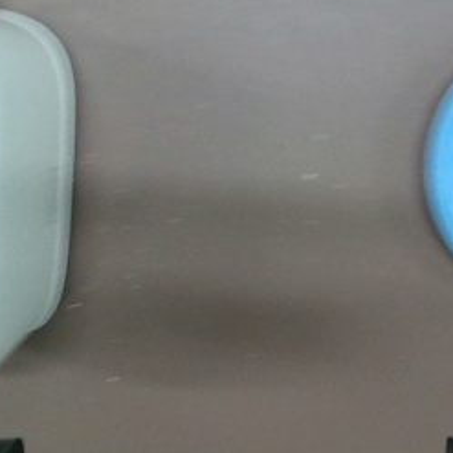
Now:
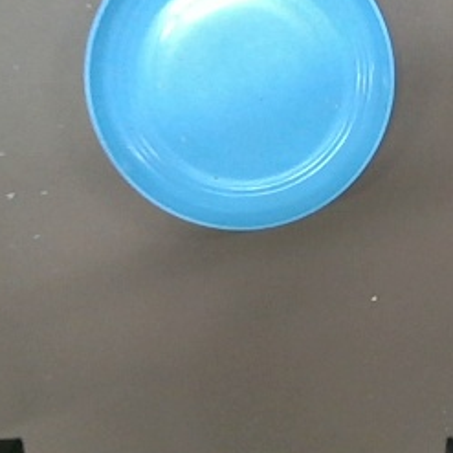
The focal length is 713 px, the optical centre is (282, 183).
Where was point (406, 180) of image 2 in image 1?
out of view
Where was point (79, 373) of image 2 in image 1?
[282, 362]
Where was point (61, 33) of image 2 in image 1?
[425, 57]
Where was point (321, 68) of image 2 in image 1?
out of view
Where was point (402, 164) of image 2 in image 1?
out of view
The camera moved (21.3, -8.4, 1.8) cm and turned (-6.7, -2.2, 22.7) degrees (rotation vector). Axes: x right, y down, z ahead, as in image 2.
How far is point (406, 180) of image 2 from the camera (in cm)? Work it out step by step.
Same point in image 1: out of view, so can't triangulate
Depth by eye ≈ 50.8 cm
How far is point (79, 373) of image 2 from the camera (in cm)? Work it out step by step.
Same point in image 1: (282, 362)
Lens distortion: small
Corrected for the turn = (282, 362) rotated by (6.7, 2.2, -22.7) degrees = (360, 259)
Disparity in x = 360 − 79 = 281 px
Pixels from centre = 360 − 282 = 78 px
Depth = (focal length × move right − pixels from centre × move ahead) ÷ disparity = (713 × 21.3 − 78 × 1.8) ÷ 281 = (15186.9 − 140.4) ÷ 281 = 15046.5 ÷ 281 = 53.5 cm
